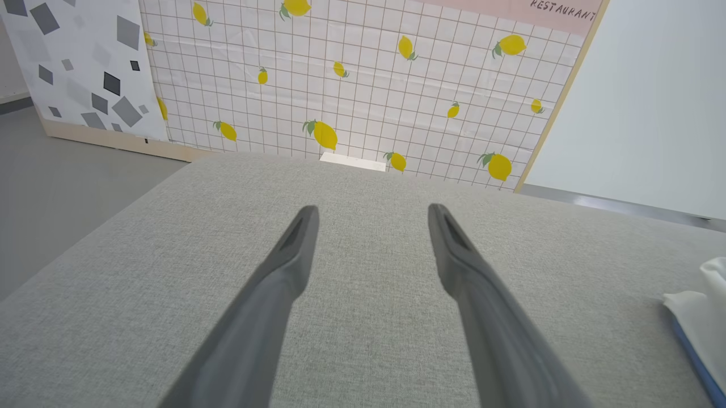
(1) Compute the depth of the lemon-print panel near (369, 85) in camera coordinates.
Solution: 80.9 cm, roughly.
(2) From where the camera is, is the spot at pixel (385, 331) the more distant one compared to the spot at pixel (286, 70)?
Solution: no
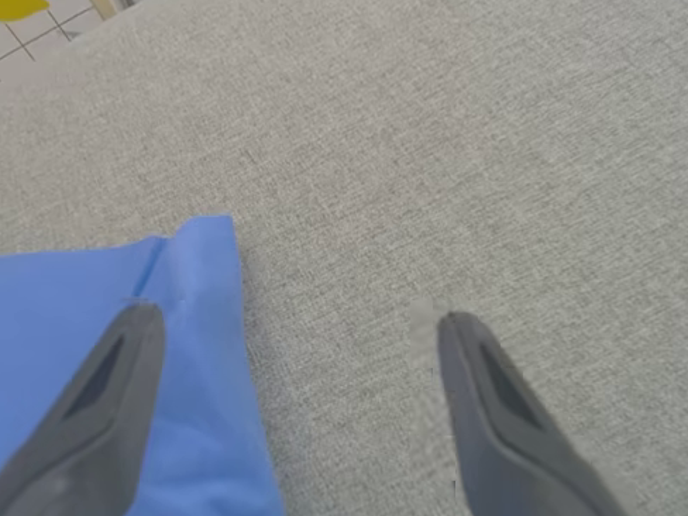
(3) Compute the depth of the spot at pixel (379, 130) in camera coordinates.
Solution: 22.3 cm, roughly.
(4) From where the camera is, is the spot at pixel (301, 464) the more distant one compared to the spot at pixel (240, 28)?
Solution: no
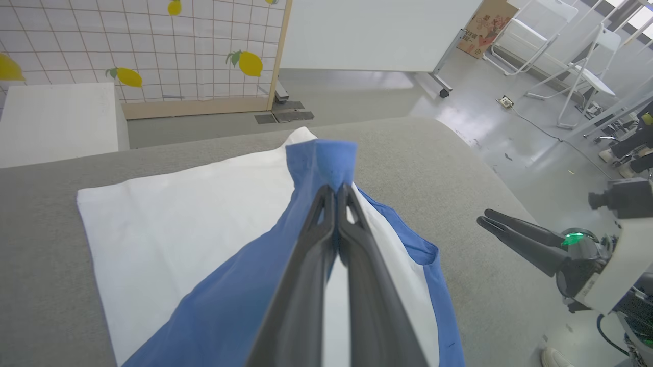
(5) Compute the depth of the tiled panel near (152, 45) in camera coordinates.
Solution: 61.3 cm, roughly.
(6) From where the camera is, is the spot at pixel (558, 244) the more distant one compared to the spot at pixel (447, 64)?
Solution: no
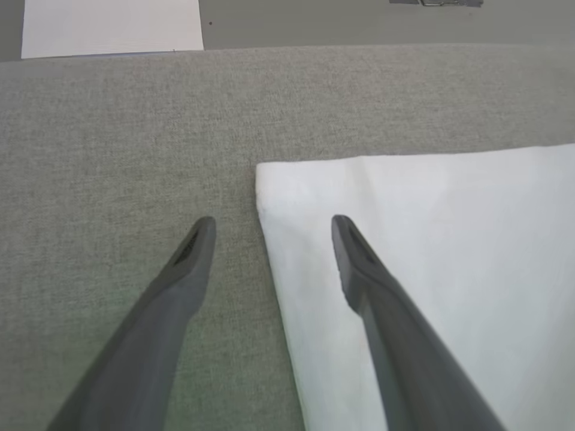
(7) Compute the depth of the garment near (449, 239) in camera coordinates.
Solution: 13.3 cm, roughly.
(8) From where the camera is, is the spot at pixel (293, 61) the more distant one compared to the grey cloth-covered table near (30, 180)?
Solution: yes
